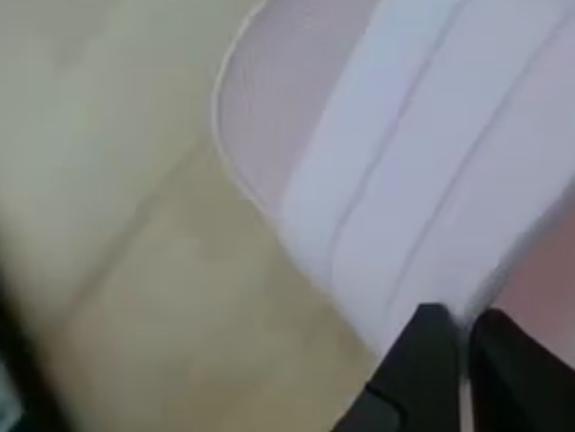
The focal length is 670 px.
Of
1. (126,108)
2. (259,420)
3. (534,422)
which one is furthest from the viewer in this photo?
(126,108)

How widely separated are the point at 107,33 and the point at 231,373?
0.17 m

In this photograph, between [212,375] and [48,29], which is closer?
[212,375]

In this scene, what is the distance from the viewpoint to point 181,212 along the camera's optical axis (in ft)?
0.97

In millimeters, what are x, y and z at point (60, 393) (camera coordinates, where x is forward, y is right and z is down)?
(340, -106, 85)

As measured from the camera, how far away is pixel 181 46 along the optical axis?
11.88 inches

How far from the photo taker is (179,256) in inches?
11.64

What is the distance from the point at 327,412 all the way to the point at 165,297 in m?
0.09

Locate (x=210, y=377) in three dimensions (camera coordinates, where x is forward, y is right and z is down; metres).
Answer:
(0.281, -0.030, 0.066)

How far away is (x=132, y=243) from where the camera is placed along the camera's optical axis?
0.32 meters

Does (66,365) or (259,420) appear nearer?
(259,420)

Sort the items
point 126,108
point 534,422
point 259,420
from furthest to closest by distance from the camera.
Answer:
point 126,108, point 259,420, point 534,422

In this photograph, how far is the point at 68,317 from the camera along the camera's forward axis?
341mm

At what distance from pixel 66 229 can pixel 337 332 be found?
0.543 feet

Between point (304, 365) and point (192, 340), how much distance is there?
59 mm

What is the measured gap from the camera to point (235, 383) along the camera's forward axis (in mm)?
272

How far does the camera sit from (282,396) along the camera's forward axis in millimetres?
257

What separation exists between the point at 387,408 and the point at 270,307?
19.5 centimetres

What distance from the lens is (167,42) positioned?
0.31 meters

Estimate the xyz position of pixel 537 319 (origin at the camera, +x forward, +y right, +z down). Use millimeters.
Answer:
(129, 51, 21)

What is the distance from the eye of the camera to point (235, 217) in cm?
27.6

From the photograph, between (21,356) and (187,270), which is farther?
(21,356)
